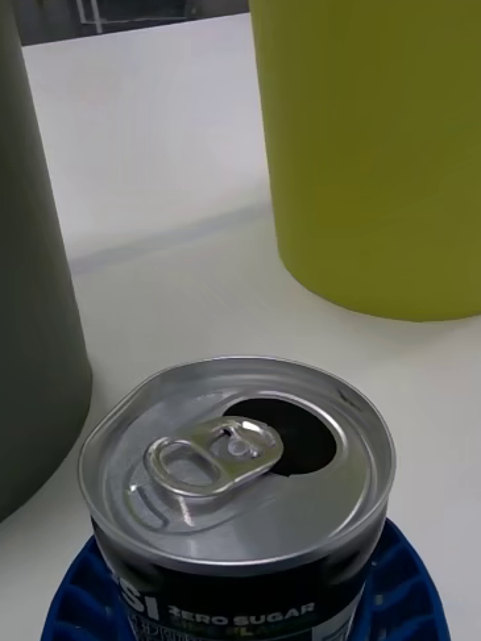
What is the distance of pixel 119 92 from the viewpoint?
1.985 ft

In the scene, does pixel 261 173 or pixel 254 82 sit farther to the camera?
pixel 254 82

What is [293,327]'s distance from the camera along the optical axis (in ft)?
0.892

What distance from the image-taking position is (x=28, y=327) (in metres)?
0.173

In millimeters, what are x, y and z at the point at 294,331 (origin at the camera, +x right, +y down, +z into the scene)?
(28, 6, 270)

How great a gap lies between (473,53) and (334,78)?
5.1 centimetres

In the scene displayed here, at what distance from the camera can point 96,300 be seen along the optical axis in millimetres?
300

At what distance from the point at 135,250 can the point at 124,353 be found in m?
0.098

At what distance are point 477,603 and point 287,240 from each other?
0.651 ft

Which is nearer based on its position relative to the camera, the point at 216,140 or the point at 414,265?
the point at 414,265

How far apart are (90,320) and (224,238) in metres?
0.107

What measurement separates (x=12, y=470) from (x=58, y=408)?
0.028m

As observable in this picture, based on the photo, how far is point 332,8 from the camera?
7.51 inches

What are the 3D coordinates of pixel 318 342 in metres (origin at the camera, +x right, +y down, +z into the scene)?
(0.039, 0.012, 0.261)

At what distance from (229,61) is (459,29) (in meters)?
0.566

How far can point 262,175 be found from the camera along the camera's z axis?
16.37 inches

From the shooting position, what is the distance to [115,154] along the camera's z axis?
0.468 m

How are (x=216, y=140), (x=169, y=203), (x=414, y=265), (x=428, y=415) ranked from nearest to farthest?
(x=428, y=415) < (x=414, y=265) < (x=169, y=203) < (x=216, y=140)

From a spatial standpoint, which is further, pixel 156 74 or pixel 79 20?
pixel 79 20

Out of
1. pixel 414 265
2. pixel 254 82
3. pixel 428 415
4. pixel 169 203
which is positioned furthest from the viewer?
pixel 254 82

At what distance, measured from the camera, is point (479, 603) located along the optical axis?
159 mm

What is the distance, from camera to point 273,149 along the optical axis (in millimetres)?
268

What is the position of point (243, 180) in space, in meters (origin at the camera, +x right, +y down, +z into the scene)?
(0.002, -0.108, 0.411)
